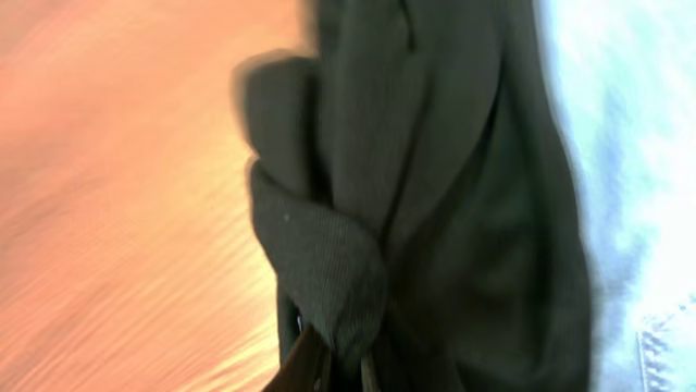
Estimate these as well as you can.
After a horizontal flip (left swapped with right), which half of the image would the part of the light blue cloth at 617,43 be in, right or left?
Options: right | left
left

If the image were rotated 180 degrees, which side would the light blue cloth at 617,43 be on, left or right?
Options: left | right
left

